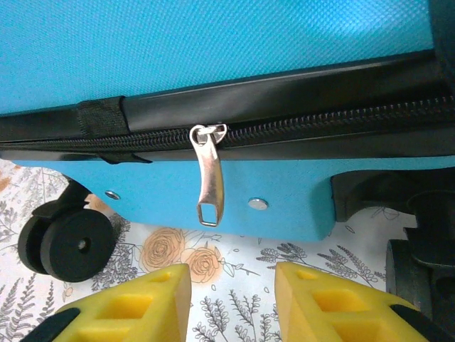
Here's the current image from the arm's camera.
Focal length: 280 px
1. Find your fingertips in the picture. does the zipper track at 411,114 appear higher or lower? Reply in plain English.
The zipper track at 411,114 is higher in the picture.
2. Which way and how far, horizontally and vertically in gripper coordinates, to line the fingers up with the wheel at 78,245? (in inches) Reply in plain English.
The sideways and vertical offset from the gripper's axis to the wheel at 78,245 is 4.7 inches left and 2.9 inches down.
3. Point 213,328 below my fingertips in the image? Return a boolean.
True.
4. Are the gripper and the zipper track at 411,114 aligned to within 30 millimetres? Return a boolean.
False
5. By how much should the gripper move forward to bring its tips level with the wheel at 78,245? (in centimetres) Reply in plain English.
The axial distance from the jaws to the wheel at 78,245 is 10.4 centimetres.
